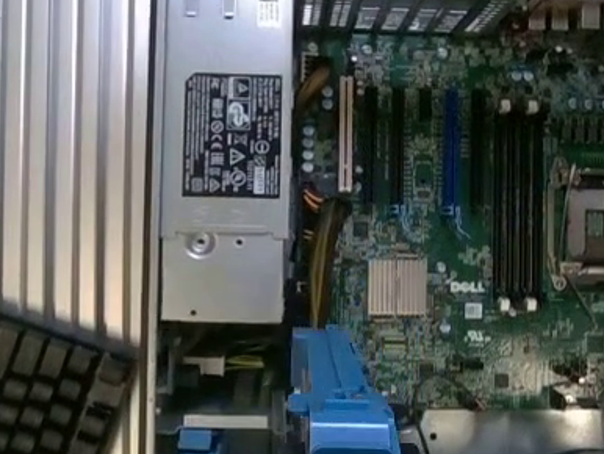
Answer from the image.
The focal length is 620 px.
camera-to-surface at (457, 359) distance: 470 millimetres
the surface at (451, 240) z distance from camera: 472 millimetres
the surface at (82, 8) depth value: 482 millimetres
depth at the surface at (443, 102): 475 millimetres
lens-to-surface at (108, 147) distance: 480 millimetres
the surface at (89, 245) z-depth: 479 millimetres
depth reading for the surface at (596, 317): 477 millimetres
